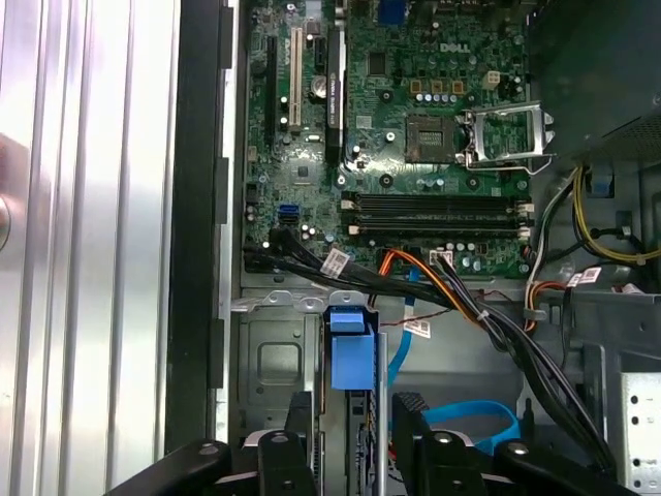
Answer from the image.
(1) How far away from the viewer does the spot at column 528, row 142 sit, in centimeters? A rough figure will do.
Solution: Roughly 35 centimeters.
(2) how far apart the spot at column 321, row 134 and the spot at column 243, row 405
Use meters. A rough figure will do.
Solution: Roughly 0.24 meters.
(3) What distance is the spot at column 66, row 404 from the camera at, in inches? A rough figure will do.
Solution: Roughly 14 inches.
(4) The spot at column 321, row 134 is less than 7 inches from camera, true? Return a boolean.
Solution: False
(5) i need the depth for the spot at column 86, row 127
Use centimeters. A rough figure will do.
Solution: Roughly 37 centimeters.
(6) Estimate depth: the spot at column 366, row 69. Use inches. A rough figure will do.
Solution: Roughly 14 inches.
